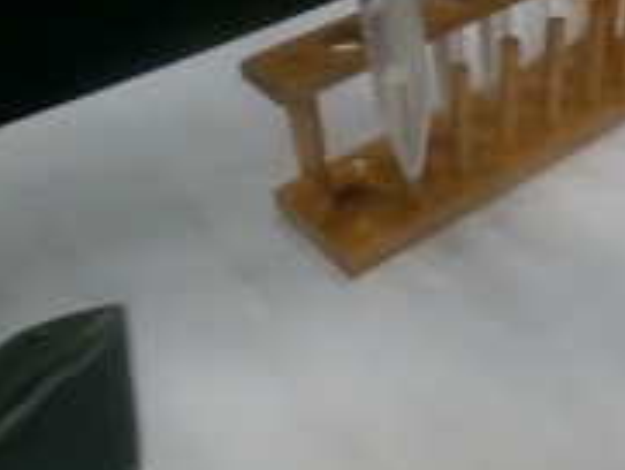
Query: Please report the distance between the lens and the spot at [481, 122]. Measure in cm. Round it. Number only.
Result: 39
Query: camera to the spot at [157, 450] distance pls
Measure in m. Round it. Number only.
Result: 0.29
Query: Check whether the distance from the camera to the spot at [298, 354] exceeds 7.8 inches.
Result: Yes
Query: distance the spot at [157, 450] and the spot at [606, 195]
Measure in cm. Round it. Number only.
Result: 24
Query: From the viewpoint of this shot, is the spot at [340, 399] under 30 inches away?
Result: Yes
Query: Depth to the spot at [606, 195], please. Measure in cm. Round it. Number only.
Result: 36
